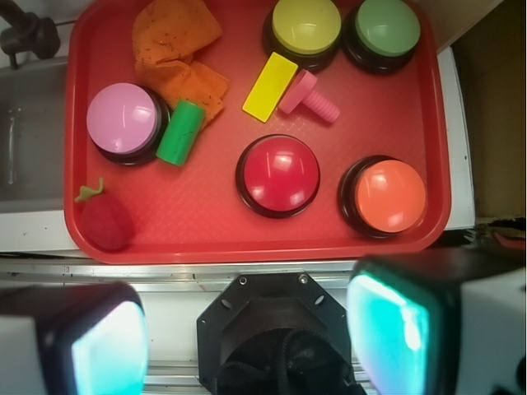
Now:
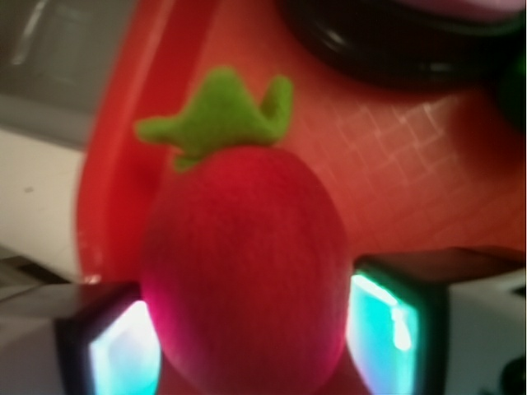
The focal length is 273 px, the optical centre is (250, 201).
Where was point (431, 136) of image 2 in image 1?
[152, 174]
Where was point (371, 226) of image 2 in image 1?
[144, 203]
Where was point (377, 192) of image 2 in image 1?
[143, 194]
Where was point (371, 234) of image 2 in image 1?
[145, 205]
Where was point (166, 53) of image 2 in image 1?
[75, 176]
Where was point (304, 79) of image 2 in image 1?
[115, 170]
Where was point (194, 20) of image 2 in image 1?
[80, 163]
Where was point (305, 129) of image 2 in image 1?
[120, 183]
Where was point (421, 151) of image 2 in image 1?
[150, 179]
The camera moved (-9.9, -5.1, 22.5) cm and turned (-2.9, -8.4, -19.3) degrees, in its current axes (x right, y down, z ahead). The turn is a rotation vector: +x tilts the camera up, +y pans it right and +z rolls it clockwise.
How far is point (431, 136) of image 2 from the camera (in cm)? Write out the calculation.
In image 1: (152, 174)
Lens distortion: too large to triangulate
Depth by eye ≈ 7.7 cm
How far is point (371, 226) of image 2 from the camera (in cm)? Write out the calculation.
In image 1: (144, 203)
Lens distortion: small
Without the rotation = (144, 203) rotated by (2.9, 8.4, 19.3) degrees = (194, 162)
Disparity in x = 194 - 371 = -177 px
Pixels from centre = 194 - 250 = -56 px
Depth = (focal length * move right - pixels from centre * move ahead) / disparity = (273 * (-9.9) - (-56) * 22.5) / (-177) = (-2702.7 - (-1260)) / (-177) = -1442.7 / (-177) = 8.2 cm
